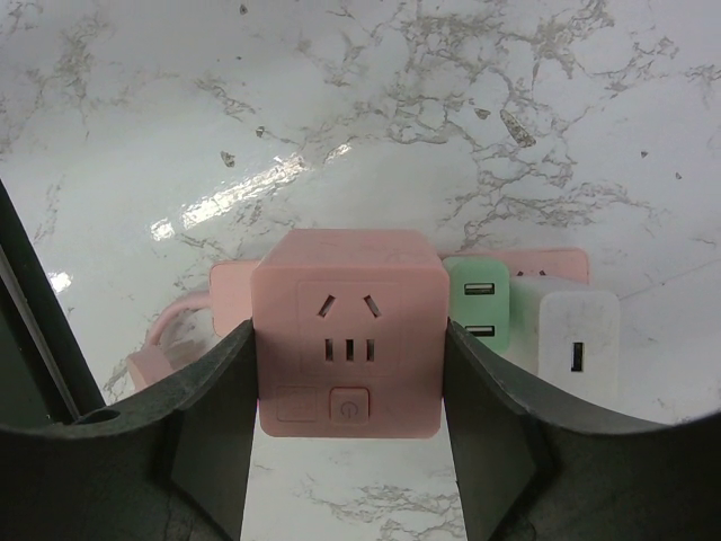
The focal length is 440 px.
[request] the pink cube adapter seen at [347, 333] further from lens than the white charger seen at [569, 338]
Return a boolean.
[reply] False
[request] I'd like the distance from the camera to the green USB plug seen at [479, 304]. (in centimetres) Just the number.
[reply] 18.5
[request] Please report the distance between the lens and pixel [584, 151]. (in centimetres) Just the number.
[reply] 24.6
[request] Distance, the white charger seen at [569, 338] to pixel [25, 35]? (in centimetres) Just the number.
[reply] 34.6
[request] Find the depth of pixel [212, 192]. (in centimetres) Just the number.
[reply] 26.4
[request] Tell me if pixel [25, 35] is nearer to the camera than 20 centimeters. Return a boolean.
[reply] False
[request] Range to pixel [171, 523]? (in centimetres) Just the number.
[reply] 7.4
